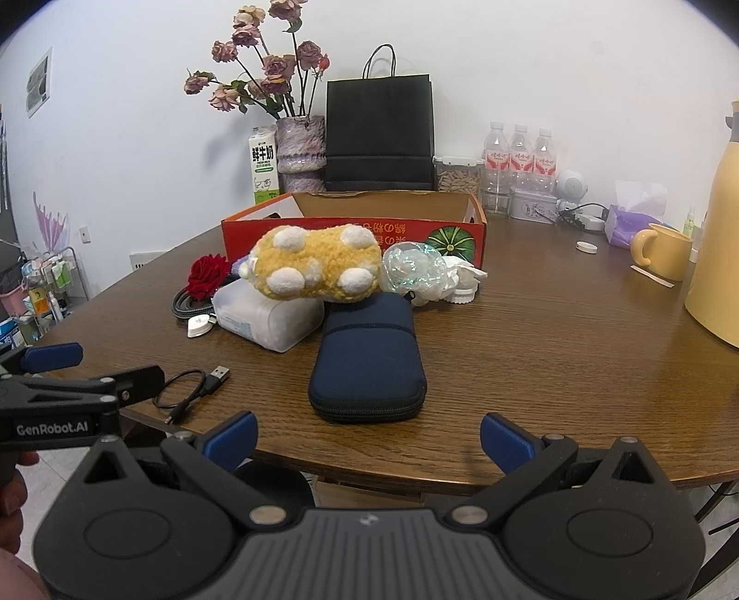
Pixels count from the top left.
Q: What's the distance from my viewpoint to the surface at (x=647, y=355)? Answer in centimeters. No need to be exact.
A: 25 cm
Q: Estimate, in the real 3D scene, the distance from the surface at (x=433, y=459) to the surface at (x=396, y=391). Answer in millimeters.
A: 45 mm
